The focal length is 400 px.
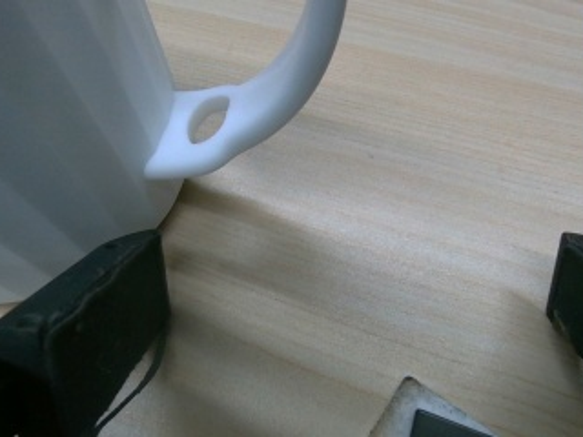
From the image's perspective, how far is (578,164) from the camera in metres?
0.115

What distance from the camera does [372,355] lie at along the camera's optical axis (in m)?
0.090

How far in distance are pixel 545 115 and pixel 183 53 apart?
0.132 metres

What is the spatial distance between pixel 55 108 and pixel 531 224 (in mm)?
113

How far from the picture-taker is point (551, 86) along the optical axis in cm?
13.3

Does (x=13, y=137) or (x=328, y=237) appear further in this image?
(x=328, y=237)

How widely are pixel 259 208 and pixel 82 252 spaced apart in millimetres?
47

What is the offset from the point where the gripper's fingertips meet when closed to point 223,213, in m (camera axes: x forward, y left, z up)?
(0.002, 0.037, 0.008)

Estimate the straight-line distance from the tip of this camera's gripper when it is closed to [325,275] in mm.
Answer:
16

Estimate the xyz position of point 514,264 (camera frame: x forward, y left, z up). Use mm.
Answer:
(99, -59, -12)

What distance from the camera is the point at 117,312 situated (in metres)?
0.067

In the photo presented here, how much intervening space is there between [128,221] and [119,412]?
41mm

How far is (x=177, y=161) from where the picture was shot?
90 millimetres

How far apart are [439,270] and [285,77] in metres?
0.062

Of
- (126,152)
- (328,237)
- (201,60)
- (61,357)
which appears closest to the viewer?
(61,357)

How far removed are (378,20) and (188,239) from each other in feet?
0.386

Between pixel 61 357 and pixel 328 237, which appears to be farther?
pixel 328 237

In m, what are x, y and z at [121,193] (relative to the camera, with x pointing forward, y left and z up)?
(0.087, 0.036, 0.005)

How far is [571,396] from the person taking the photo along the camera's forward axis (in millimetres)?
82

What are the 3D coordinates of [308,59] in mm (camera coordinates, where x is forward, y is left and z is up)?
(67, -3, 27)

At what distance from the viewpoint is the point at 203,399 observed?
8.8cm

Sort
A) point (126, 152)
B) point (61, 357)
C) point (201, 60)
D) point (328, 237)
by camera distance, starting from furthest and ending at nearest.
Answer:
point (201, 60), point (328, 237), point (126, 152), point (61, 357)

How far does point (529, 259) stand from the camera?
100 millimetres

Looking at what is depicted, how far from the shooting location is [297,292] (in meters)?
0.099

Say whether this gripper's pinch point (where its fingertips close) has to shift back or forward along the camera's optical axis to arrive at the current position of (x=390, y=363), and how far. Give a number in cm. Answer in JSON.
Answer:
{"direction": "back", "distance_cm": 2.2}

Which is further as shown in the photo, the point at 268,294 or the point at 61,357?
the point at 268,294

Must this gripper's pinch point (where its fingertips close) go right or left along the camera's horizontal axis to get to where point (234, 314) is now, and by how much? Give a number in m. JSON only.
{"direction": "left", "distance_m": 0.031}
